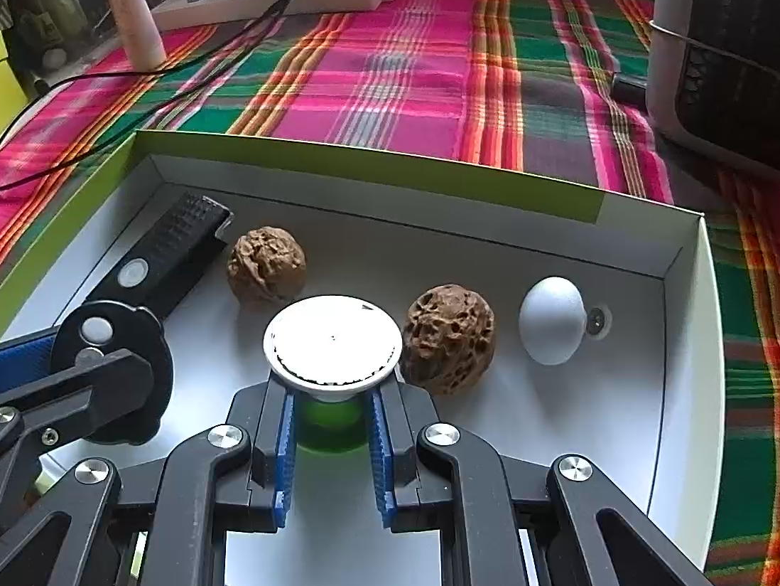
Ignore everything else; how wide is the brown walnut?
2.7 cm
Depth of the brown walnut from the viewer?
13.9 cm
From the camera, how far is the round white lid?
10.2 cm
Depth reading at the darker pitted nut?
10.7 cm
